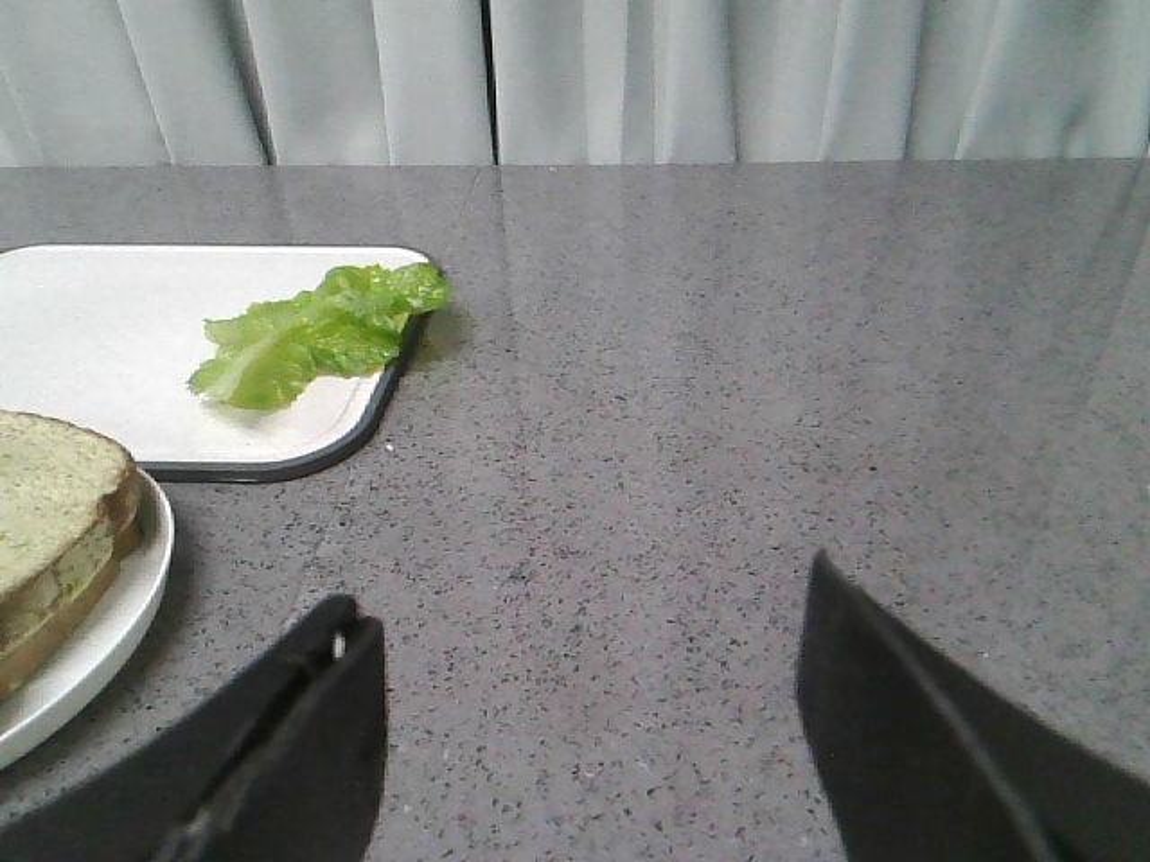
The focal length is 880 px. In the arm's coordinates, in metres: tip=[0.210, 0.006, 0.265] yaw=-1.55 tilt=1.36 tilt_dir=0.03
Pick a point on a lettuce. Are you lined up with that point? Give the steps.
Lettuce: at (342, 327)
Where the gripper would land if it went straight down: below the picture
Error right in the picture ≈ -0.134 m
Error up in the picture ≈ 0.344 m
Picture right, in the arm's axes = (cos(yaw), sin(yaw)) = (cos(-1.55), sin(-1.55)) = (0.021, -1.000)
Picture up, in the arm's axes = (-sin(yaw), cos(yaw)) = (1.000, 0.021)
Move = error right × picture right + error up × picture up = -0.134 × (0.021, -1.000) + 0.344 × (1.000, 0.021) = (0.341, 0.141) m
Target = tip + move = (0.210, 0.006) + (0.341, 0.141) = (0.551, 0.147) m
Length of the move = √(0.341² + 0.141²) = 0.369 m
Lined up (within 0.02 m)? 0.369 ≥ 0.02, so no
